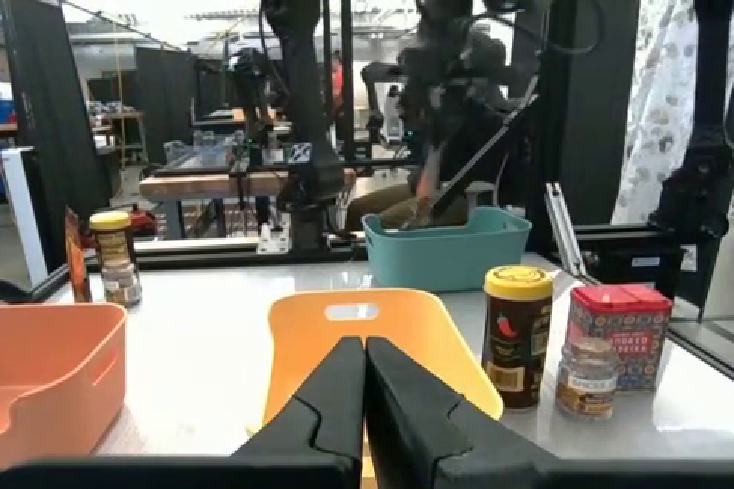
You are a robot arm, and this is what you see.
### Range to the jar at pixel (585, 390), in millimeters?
365 millimeters.

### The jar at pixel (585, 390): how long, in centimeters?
6.4 centimeters.

